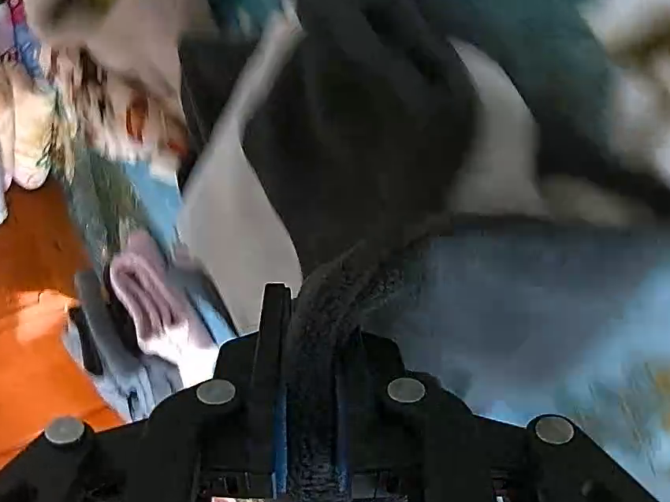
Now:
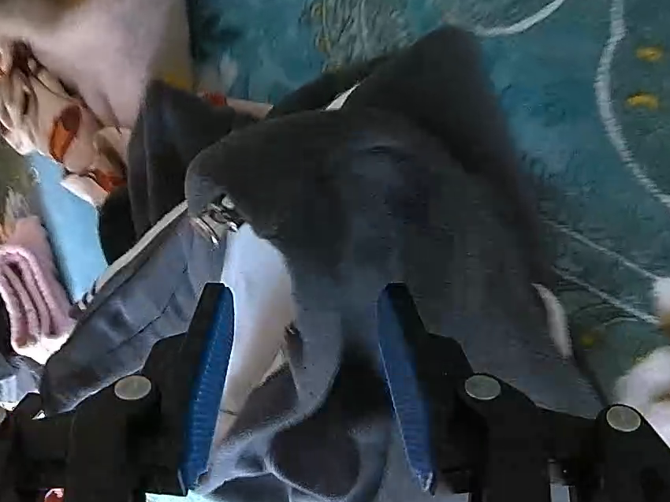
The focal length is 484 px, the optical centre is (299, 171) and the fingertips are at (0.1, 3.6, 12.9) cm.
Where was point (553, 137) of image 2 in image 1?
out of view
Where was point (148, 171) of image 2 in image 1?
[196, 115]
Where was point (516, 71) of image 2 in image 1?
out of view
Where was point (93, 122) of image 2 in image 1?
[157, 103]
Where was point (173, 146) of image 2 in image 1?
[211, 88]
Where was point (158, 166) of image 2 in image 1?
[203, 108]
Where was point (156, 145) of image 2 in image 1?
[197, 91]
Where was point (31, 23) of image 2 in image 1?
[85, 30]
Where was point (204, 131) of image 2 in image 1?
[229, 65]
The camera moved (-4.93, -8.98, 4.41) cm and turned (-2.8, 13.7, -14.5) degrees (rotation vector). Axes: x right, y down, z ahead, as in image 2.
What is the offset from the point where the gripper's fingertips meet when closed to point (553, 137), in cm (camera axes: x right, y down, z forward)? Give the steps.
Same point in image 1: out of view, so can't triangulate
Estimated depth ~ 17.3 cm
Right of the camera ~ 10.1 cm
Down from the camera ~ -1.3 cm
From the fingertips = (right, down, depth) - fingertips = (10.1, -1.3, 17.3) - (0.1, 3.6, 12.9) = (10.0, -4.9, 4.4) cm
Would closing now pinch that exact spot? no
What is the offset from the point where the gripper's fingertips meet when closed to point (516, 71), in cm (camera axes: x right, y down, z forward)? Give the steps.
Same point in image 1: out of view, so can't triangulate
Estimated depth ~ 17.9 cm
Right of the camera ~ 8.8 cm
Down from the camera ~ -4.1 cm
From the fingertips = (right, down, depth) - fingertips = (8.8, -4.1, 17.9) - (0.1, 3.6, 12.9) = (8.7, -7.7, 5.0) cm
Would closing now pinch that exact spot? no
